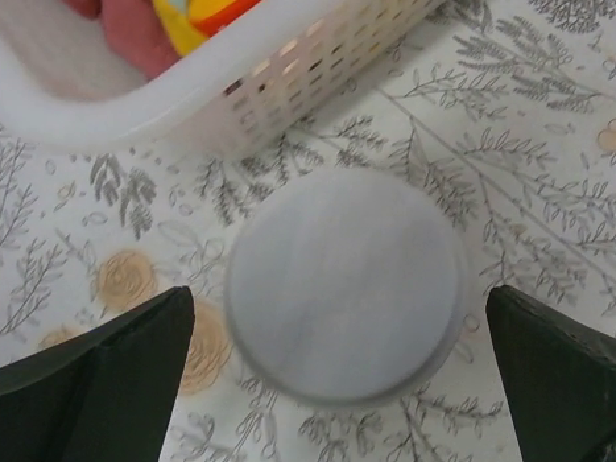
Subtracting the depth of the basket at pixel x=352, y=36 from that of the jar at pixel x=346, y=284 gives -0.053 metres.
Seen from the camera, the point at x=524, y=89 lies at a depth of 0.221 metres.
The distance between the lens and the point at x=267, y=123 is 0.203 metres.
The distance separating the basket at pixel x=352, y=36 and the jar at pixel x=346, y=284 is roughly 0.100 metres.
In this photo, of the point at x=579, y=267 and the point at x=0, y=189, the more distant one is the point at x=0, y=189.
